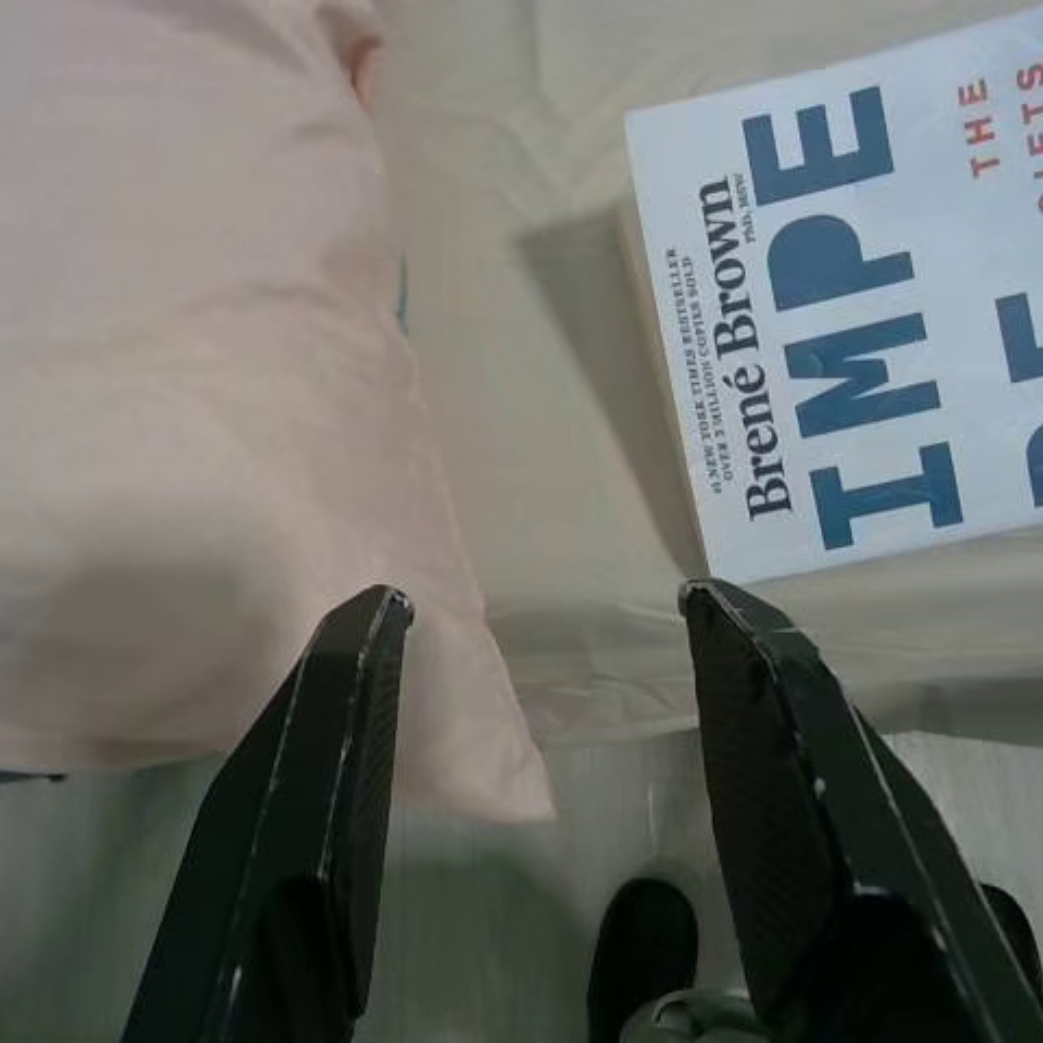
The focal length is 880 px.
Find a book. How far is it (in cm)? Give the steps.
Pixel: (909, 244)
Edge pixels: (888, 50), (989, 533)
Span in the image = √((989 - 888)² + (533 - 50)²) = 493 px
Actual span ≈ 14.6 cm
Distance = focal length · actual span / span in the image = 880 · 14.6 / 493 = 26.1 cm
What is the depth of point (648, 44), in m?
0.334
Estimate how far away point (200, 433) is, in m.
0.219
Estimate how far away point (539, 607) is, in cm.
30.4
